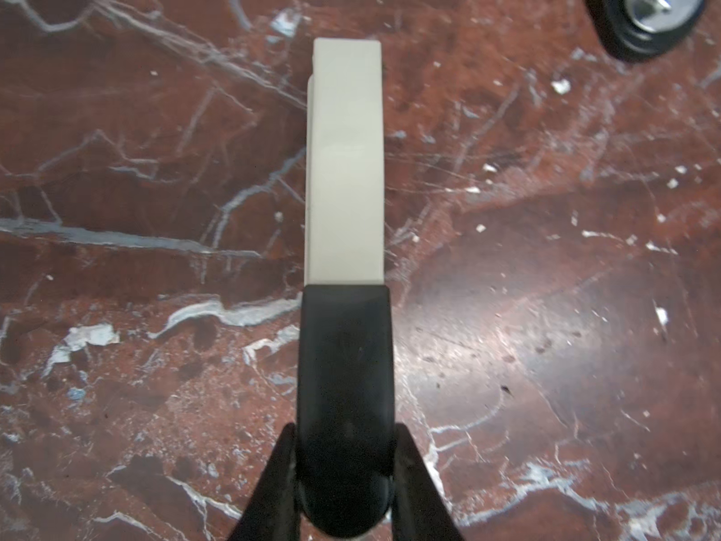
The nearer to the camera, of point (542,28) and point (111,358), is point (542,28).
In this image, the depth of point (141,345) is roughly 16.5 cm.
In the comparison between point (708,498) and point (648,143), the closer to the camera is point (648,143).
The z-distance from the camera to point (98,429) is 17.7 cm.
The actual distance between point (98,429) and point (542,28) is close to 30.3 cm.
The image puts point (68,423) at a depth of 17.7 cm.
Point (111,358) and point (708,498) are 33.6 cm apart.
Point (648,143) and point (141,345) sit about 26.8 cm from each other.
